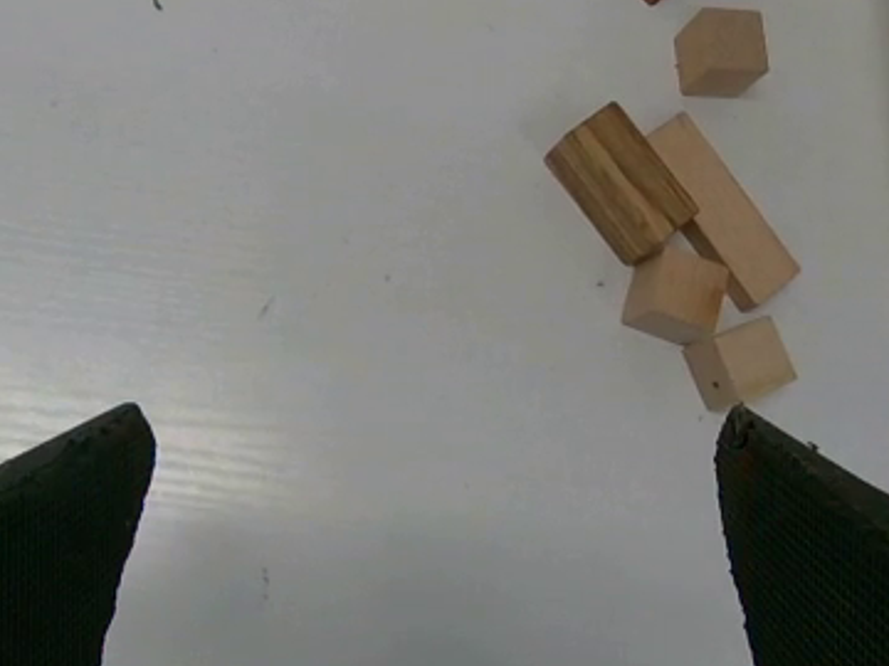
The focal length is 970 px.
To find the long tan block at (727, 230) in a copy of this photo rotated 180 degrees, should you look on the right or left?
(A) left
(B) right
A
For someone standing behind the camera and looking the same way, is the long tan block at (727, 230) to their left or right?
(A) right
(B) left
A
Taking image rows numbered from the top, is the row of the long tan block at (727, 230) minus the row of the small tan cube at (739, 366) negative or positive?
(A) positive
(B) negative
B
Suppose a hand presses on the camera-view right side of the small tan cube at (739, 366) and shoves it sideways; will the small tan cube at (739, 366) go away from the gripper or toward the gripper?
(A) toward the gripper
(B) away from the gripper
A
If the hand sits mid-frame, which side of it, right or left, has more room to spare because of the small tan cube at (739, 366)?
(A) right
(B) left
B
